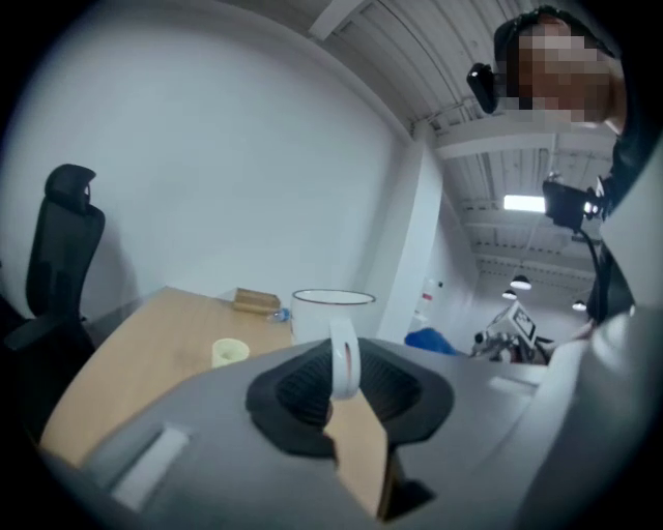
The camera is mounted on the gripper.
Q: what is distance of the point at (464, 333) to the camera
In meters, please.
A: 3.817 m
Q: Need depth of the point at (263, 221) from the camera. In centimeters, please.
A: 78.8 cm
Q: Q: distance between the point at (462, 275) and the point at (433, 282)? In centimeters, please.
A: 211.4 cm
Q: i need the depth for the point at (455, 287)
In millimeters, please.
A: 2658 mm
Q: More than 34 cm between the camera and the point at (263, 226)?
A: yes
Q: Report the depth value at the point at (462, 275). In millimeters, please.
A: 2859 mm
